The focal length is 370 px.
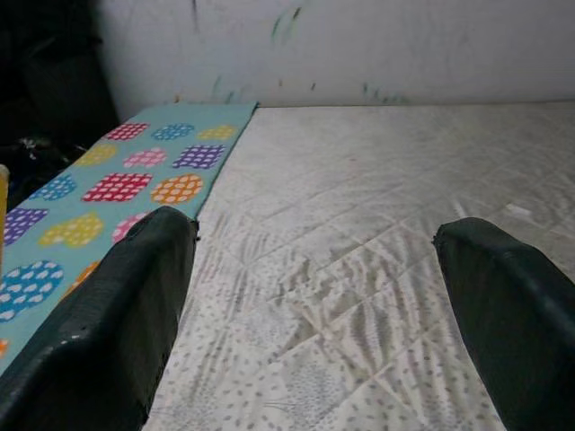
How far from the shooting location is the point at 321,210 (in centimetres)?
76.3

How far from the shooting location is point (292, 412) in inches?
16.63

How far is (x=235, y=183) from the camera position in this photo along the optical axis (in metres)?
0.88

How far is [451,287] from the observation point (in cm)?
9.8

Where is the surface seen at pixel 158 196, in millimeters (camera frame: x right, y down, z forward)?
(-301, -36, 843)

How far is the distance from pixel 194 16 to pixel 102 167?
2.034ft

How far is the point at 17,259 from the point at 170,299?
77.6cm

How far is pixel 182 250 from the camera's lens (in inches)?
3.51

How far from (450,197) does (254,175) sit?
0.45 meters

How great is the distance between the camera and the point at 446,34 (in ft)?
3.83

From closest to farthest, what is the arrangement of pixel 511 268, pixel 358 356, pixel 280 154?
1. pixel 511 268
2. pixel 358 356
3. pixel 280 154

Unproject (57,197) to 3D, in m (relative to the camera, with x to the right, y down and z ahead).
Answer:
(-0.550, -0.033, 0.863)

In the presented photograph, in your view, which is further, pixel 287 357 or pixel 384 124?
pixel 384 124

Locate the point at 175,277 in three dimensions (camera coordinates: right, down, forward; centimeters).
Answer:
(-2.6, 1.5, 8.4)

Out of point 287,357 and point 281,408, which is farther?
point 287,357

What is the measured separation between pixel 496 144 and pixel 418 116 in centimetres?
27.5

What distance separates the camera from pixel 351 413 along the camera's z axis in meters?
0.42

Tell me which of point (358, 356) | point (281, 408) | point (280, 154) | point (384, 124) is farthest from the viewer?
point (384, 124)

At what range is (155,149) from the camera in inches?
41.34

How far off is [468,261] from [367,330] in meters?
0.45

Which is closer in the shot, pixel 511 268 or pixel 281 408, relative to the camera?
pixel 511 268

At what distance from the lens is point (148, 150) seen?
1047mm

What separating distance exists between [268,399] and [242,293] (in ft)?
0.59
